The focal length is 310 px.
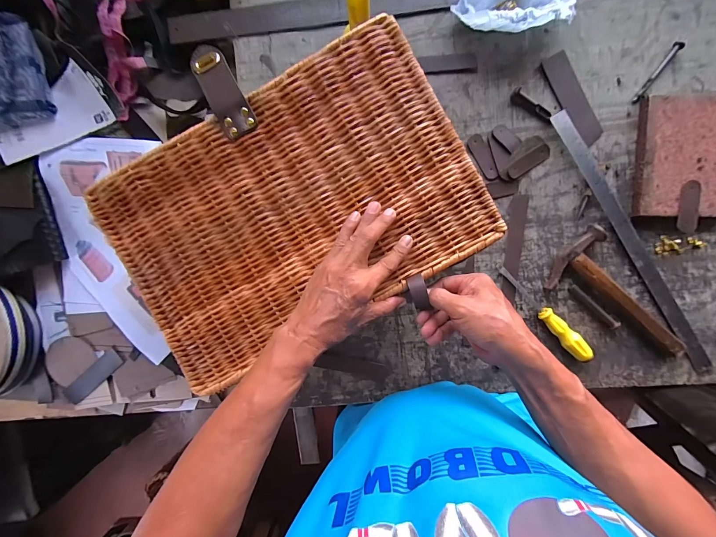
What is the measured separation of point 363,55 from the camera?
353 millimetres

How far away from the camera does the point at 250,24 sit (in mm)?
543

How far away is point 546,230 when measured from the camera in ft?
1.691

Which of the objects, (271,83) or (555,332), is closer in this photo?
(271,83)

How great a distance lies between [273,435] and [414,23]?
636mm

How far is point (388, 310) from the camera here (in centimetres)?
35.7

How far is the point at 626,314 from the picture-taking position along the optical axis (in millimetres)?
497

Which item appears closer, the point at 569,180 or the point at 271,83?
the point at 271,83

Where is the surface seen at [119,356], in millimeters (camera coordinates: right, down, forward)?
(-463, 170, 613)

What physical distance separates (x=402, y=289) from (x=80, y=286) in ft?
2.142

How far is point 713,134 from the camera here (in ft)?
1.534

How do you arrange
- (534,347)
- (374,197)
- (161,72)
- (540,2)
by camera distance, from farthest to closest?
(161,72)
(540,2)
(374,197)
(534,347)

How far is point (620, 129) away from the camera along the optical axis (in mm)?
501

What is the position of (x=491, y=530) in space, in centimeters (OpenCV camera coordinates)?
(8.4, 16.3, 19.3)

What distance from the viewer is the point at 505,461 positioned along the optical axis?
23.8 cm

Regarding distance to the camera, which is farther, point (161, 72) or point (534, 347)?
point (161, 72)

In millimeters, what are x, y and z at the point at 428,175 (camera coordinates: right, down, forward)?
(81, -106, 355)

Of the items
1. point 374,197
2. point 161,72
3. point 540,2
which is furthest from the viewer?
point 161,72

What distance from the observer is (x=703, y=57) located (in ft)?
1.607

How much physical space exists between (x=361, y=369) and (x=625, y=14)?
0.721m

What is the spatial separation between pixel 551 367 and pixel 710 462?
1262 millimetres

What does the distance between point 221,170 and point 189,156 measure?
1.61 inches

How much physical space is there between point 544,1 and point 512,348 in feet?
1.809
